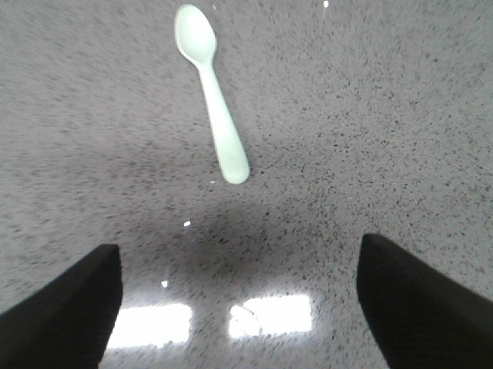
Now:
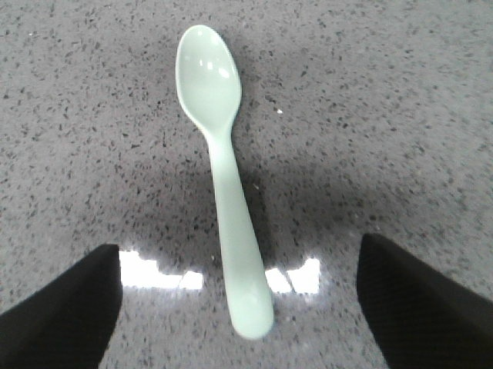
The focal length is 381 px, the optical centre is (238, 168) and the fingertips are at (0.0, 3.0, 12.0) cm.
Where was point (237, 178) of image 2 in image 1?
[221, 95]
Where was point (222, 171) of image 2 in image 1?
[210, 87]
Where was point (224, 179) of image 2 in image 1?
[212, 92]
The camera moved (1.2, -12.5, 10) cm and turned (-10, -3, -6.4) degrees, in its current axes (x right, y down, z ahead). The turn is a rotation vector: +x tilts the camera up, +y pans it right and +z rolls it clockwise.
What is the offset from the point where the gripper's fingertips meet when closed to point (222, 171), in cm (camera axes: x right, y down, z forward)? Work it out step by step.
Match in image 1: (210, 87)
Lens distortion: small
Without the rotation = (210, 87) rotated by (10, 3, 6.4) degrees = (243, 13)
Disparity in y = 13 − 171 = -158 px
Pixels from centre = 13 − 168 = -155 px
Depth = (focal length × move down − pixels from centre × move ahead) / disparity = (381 × (-12.5) − (-155) × 10) / (-158) = (-4762.5 − (-1550)) / (-158) = -3212.5 / (-158) = 20.3 cm
Right of the camera = (x − centre x) × depth / focal length = (222 − 238) × 20.3 / 381 = -0.9 cm
Down from the camera = (y − centre y) × depth / focal length = (171 − 168) × 20.3 / 381 = 0.2 cm
From the fingertips = (right, down, depth) − fingertips = (-0.9, 0.2, 20.3) − (0.0, 3.0, 12.0) = (-0.9, -2.8, 8.3) cm
Would the fingertips close on that exact spot? no
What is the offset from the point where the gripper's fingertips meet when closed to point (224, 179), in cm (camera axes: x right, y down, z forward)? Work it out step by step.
Match in image 1: (212, 92)
Lens distortion: small
Without the rotation = (212, 92) rotated by (10, 3, 6.4) degrees = (244, 18)
Disparity in y = 18 − 179 = -161 px
Pixels from centre = 18 − 168 = -150 px
Depth = (focal length × move down − pixels from centre × move ahead) / disparity = (381 × (-12.5) − (-150) × 10) / (-161) = (-4762.5 − (-1500)) / (-161) = -3262.5 / (-161) = 20.3 cm
Right of the camera = (x − centre x) × depth / focal length = (224 − 238) × 20.3 / 381 = -0.7 cm
Down from the camera = (y − centre y) × depth / focal length = (179 − 168) × 20.3 / 381 = 0.6 cm
From the fingertips = (right, down, depth) − fingertips = (-0.7, 0.6, 20.3) − (0.0, 3.0, 12.0) = (-0.7, -2.4, 8.3) cm
Would the fingertips close on that exact spot? no
